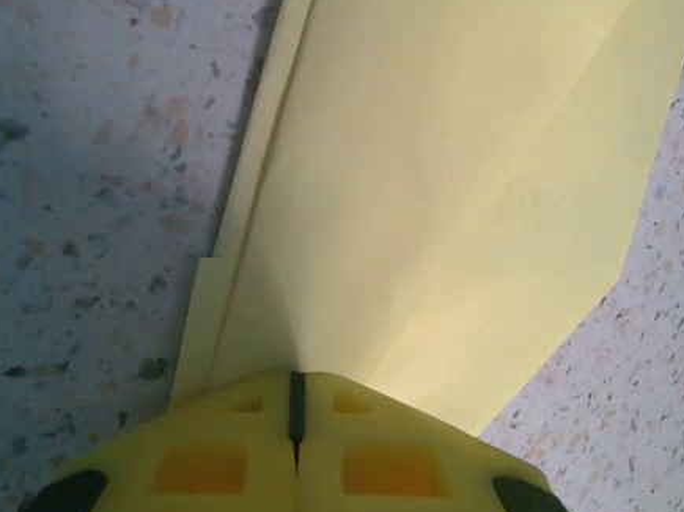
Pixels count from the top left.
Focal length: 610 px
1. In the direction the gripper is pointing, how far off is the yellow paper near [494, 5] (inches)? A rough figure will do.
Approx. 1 inch.
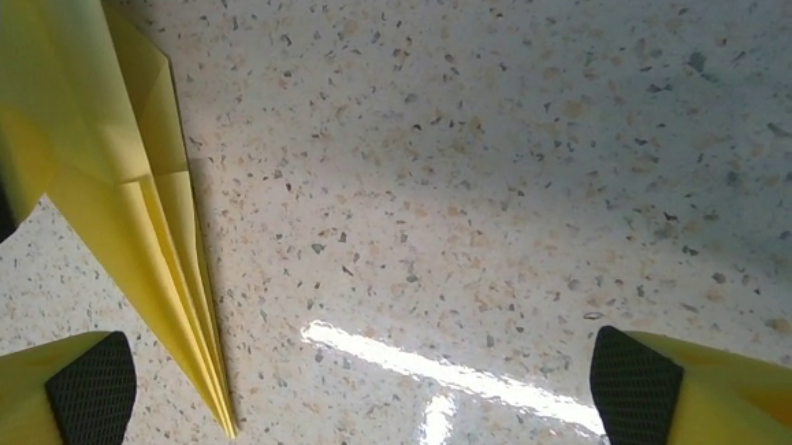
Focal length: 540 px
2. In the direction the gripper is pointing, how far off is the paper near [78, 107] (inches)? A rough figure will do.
Approx. 5 inches.
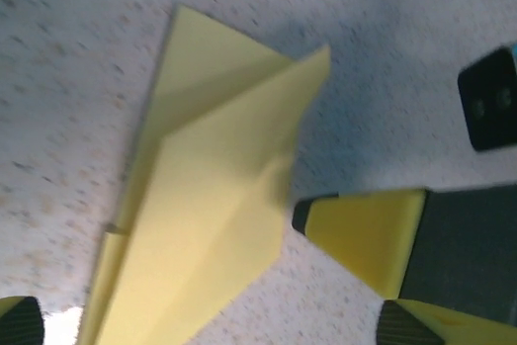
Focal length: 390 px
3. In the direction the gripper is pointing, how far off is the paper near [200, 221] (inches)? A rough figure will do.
Approx. 3 inches.
